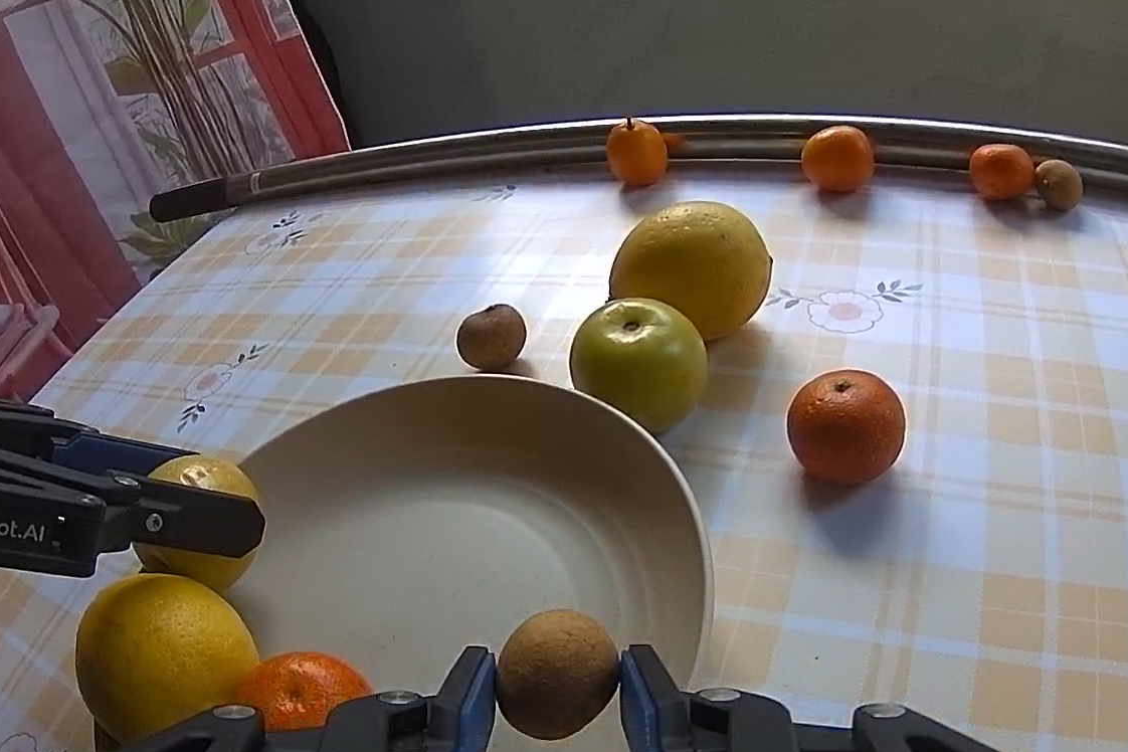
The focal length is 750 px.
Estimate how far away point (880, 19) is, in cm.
101.5
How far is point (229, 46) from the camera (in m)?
0.786
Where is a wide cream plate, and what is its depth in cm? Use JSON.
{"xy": [442, 511], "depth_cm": 25.2}
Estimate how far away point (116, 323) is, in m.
0.478
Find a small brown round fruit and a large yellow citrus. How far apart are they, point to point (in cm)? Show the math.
Small brown round fruit: at (559, 656), depth: about 12.1 cm
Large yellow citrus: at (163, 651), depth: about 17.4 cm
Gap in the image plane: about 10.4 cm
Depth gap = 17.4 - 12.1 = 5.3 cm
Distance = sqrt(gap in the image plane^2 + depth gap^2) = sqrt(10.4^2 + 5.3^2) = 11.7 cm
